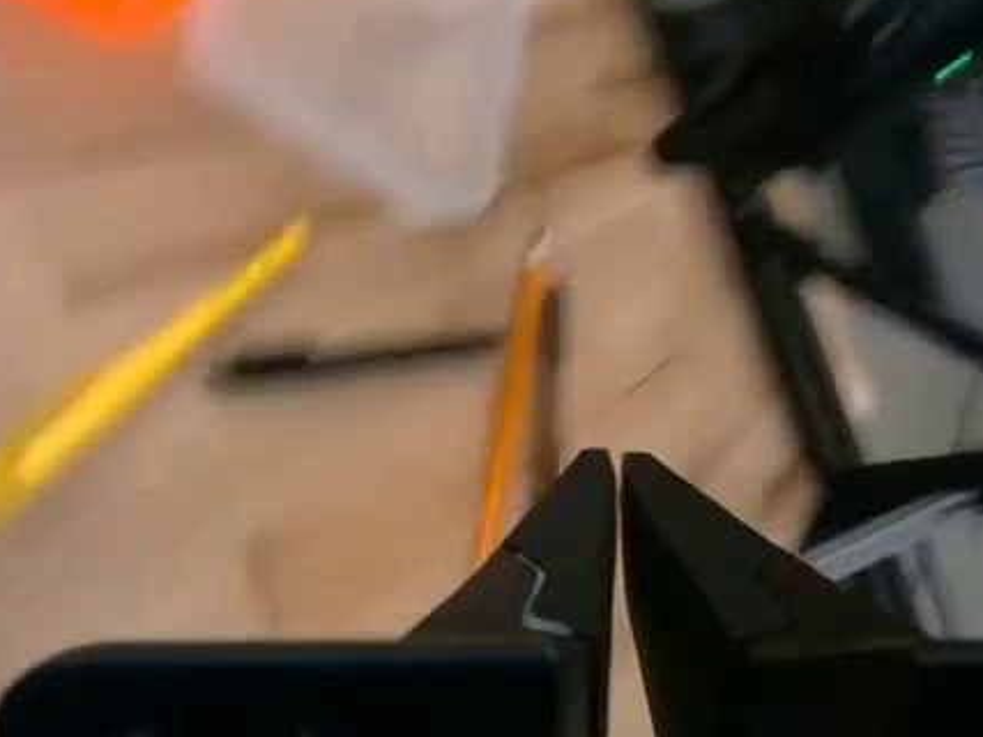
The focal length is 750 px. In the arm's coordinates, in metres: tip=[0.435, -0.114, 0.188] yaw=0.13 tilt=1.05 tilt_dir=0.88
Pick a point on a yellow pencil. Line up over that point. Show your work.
Yellow pencil: pixel (51, 441)
Where the gripper would land: (78, 526)
Error right in the picture ≈ -0.014 m
Error up in the picture ≈ 0.024 m
Picture right, in the arm's axes = (cos(yaw), sin(yaw)) = (cos(0.13), sin(0.13)) = (0.992, 0.130)
Picture up, in the arm's axes = (-sin(yaw), cos(yaw)) = (-0.130, 0.992)
Move = error right × picture right + error up × picture up = -0.014 × (0.992, 0.130) + 0.024 × (-0.130, 0.992) = (-0.017, 0.022) m
Goal = tip + move = (0.435, -0.114) + (-0.017, 0.022) = (0.418, -0.092) m
Distance to move = √((-0.017)² + 0.022²) = 0.028 m
Lined up before moving (within 0.02 m)? 0.028 ≥ 0.02, so no
